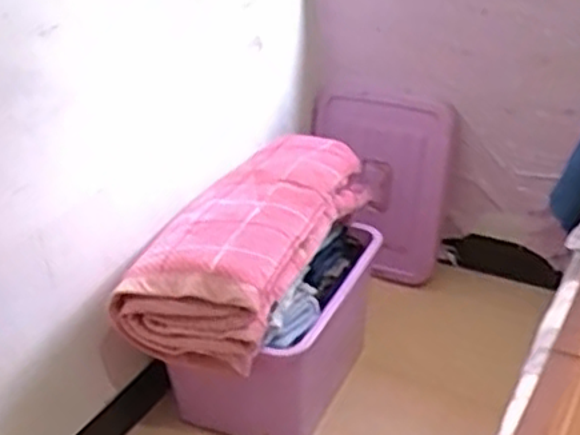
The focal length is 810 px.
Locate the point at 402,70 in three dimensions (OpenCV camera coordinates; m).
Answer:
(0.301, -0.396, 2.166)

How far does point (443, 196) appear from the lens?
2.195 m

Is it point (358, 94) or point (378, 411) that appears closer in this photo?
point (378, 411)

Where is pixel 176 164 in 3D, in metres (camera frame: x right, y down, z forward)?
(-0.242, -0.113, 1.719)

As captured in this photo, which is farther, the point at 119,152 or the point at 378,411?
the point at 378,411

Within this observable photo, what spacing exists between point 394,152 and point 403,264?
1.127 ft

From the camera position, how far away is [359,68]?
2200 millimetres

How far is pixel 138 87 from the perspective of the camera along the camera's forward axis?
1.599 metres

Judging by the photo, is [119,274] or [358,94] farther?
[358,94]

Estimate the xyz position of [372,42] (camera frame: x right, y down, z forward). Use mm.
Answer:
(221, -468, 2153)

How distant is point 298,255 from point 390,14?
2.712 ft

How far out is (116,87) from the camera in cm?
153.5

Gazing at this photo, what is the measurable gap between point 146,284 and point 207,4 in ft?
2.096

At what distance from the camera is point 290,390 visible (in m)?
1.729

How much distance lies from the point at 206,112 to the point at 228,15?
0.223m

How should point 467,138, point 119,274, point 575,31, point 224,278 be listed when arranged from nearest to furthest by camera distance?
1. point 224,278
2. point 119,274
3. point 575,31
4. point 467,138

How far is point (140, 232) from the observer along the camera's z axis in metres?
1.629

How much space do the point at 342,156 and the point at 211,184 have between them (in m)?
0.310

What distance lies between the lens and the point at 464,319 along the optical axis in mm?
2161

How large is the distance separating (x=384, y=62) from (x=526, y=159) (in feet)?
1.487

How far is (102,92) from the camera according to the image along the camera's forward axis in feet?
4.899

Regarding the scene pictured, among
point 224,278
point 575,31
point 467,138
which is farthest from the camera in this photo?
point 467,138

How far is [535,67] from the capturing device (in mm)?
1951
